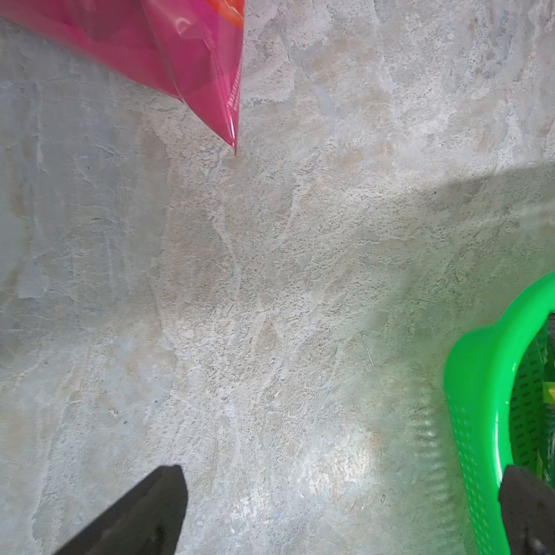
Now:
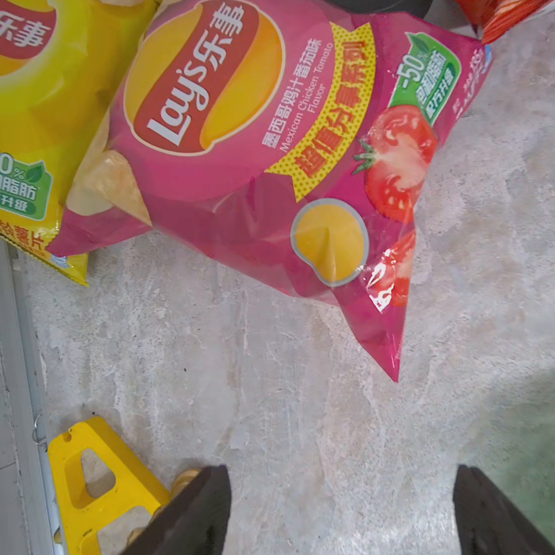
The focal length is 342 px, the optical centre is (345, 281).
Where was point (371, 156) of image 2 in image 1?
out of view
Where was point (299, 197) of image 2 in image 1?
out of view
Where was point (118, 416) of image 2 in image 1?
out of view
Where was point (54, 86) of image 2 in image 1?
out of view
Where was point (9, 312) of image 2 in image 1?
out of view
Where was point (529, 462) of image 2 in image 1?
[396, 298]
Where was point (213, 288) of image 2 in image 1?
out of view
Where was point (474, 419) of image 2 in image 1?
[341, 255]
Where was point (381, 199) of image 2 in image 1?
out of view
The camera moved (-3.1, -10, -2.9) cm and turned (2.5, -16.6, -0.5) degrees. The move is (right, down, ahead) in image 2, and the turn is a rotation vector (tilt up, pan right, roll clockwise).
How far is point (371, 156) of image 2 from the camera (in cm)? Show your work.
Same point in image 1: out of view, so can't triangulate
Depth ≈ 16.3 cm
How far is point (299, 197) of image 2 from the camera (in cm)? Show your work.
Same point in image 1: out of view, so can't triangulate
Depth ≈ 16.1 cm
